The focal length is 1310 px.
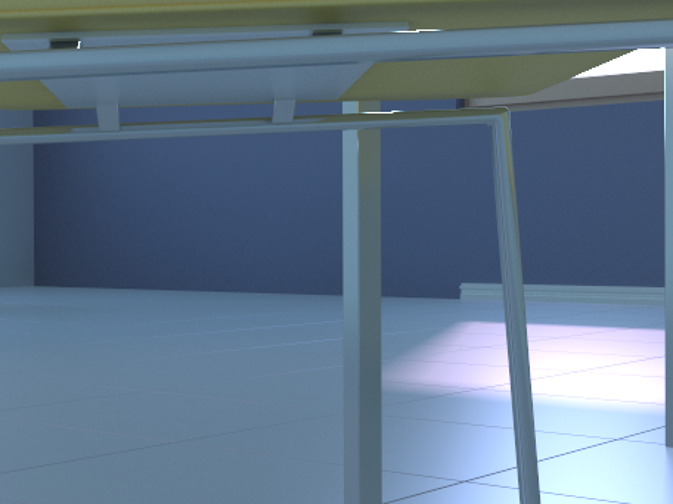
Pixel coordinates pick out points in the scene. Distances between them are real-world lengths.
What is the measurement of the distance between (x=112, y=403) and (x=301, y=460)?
0.56 meters

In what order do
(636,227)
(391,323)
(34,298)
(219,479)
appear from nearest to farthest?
(219,479) → (391,323) → (636,227) → (34,298)

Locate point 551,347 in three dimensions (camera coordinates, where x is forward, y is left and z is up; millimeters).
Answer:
(2929, -465, -208)

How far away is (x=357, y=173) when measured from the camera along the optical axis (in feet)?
3.36

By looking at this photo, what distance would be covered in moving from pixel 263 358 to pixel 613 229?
2.47 metres

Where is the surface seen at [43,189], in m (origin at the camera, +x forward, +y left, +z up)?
(6.57, 1.49, 0.32)

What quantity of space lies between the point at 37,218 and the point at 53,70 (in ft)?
20.5

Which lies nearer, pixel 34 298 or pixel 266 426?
pixel 266 426

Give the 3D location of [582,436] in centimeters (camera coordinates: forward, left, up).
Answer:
(162, -29, -22)

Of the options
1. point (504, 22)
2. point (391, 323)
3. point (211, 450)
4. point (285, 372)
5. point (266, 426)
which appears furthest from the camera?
point (391, 323)

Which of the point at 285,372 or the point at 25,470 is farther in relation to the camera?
the point at 285,372

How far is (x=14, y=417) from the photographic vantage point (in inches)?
68.4

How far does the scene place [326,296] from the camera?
537 centimetres

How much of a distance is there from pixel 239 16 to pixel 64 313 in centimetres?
378

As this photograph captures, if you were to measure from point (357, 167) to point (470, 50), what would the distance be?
0.50 meters

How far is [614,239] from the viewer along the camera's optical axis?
480cm

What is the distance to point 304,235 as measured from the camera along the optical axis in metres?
5.60

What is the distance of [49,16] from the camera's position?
515 millimetres

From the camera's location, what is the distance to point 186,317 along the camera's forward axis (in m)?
3.97

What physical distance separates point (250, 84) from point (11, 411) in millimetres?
1167

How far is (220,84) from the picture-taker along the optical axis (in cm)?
74

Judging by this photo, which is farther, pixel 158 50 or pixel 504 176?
pixel 504 176

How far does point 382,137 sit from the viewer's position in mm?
5360
